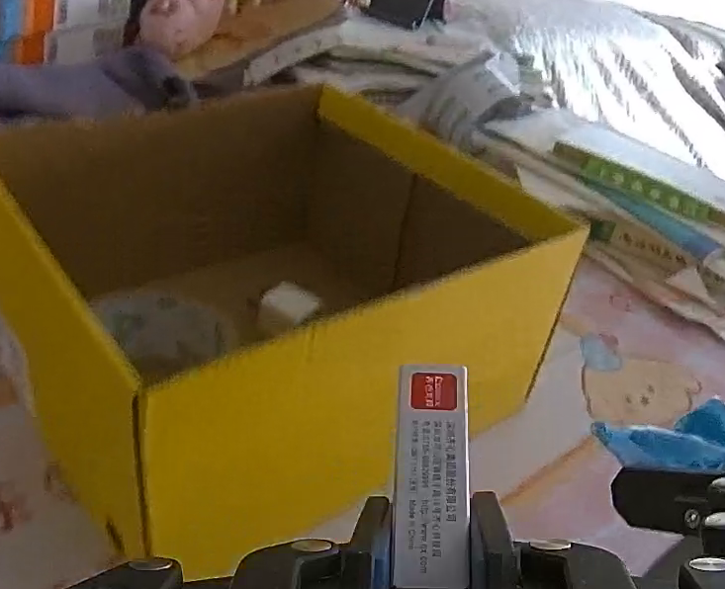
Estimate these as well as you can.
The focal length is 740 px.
Query: Guess how far the small flat box seen at (431,477) is from the lens. In centimeters, please.
Result: 13.5 cm
Query: closest to cam between the small white block seen at (285,305) and the spot at pixel (615,307)?
Result: the small white block seen at (285,305)
Query: Using depth, how far is the small flat box seen at (431,477) from the small white block seen at (285,305) (centimeters)?
Result: 28.8 cm
Query: Please determine whether the spot at pixel (531,12) is closer to the camera than the spot at pixel (660,229).
Result: no
Query: Distance of the spot at pixel (593,210) from the lens (centimeters)?
Result: 57.6 cm
